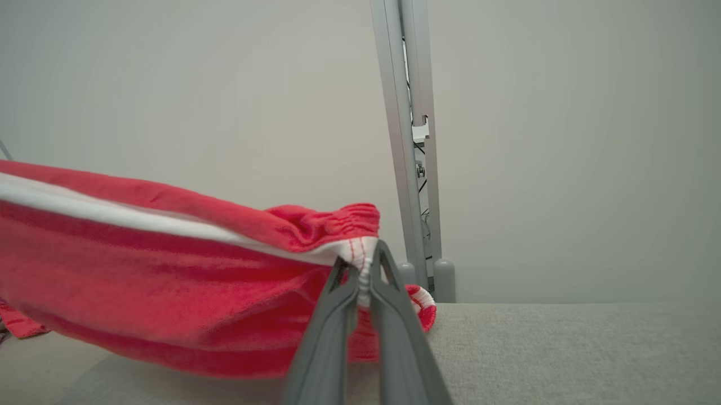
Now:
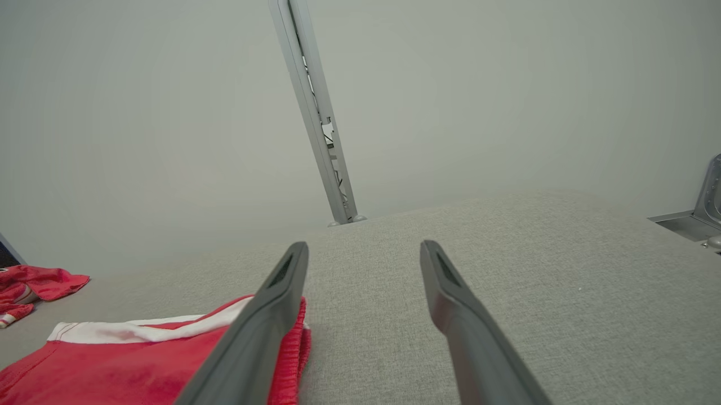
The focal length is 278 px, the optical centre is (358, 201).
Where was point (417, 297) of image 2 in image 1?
out of view
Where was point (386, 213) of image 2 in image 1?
[485, 265]
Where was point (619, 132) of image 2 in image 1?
out of view
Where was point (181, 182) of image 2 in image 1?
[218, 179]
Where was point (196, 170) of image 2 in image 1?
[237, 167]
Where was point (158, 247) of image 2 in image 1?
hidden
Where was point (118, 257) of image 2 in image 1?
hidden
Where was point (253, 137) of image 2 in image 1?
[311, 133]
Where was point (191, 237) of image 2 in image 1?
hidden
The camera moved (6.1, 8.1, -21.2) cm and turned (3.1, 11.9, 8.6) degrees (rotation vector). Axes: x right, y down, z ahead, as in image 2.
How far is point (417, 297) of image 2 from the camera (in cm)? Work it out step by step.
Match in image 1: out of view, so can't triangulate
Depth ≈ 25.3 cm
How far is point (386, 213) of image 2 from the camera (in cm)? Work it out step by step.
Match in image 1: (485, 265)
Lens distortion: small
Without the rotation = (485, 265) rotated by (-3.1, -11.9, -8.6) degrees = (430, 261)
Shift in y = 261 - 213 = 48 px
Pixels from centre = 261 - 201 = 60 px
Depth = (focal length * move down - pixels from centre * move ahead) / shift = (278 * 8.1 - 60 * (-21.2)) / 48 = (2251.8 - (-1272)) / 48 = 3523.8 / 48 = 73.4 cm
